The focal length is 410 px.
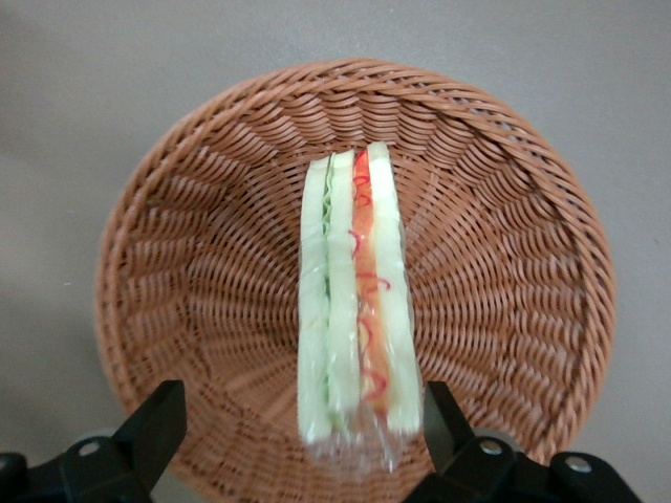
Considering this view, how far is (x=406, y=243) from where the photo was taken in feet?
0.848

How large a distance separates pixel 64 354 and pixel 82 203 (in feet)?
0.382

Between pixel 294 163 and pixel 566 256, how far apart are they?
165 millimetres

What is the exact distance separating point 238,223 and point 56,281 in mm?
144

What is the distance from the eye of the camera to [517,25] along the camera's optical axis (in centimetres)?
24.0

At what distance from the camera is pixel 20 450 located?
32.2 centimetres

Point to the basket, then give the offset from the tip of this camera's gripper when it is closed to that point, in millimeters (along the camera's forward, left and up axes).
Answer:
[190, 263], offset (106, 86, 48)

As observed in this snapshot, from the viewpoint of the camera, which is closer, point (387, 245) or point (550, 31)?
point (387, 245)

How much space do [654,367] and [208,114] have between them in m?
0.337

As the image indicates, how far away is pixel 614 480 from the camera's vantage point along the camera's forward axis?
91mm

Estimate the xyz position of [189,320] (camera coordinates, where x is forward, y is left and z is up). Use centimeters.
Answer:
(27.9, 10.2, -4.3)

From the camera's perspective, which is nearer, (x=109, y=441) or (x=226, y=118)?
(x=109, y=441)

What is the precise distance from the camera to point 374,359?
171 mm

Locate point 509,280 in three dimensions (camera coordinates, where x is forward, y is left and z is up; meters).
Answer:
(0.259, -0.109, -0.015)

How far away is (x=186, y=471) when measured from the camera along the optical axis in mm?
256

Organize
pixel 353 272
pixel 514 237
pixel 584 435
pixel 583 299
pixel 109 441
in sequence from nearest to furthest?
1. pixel 109 441
2. pixel 353 272
3. pixel 583 299
4. pixel 514 237
5. pixel 584 435

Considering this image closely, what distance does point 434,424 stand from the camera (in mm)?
130

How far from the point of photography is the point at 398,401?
167 millimetres
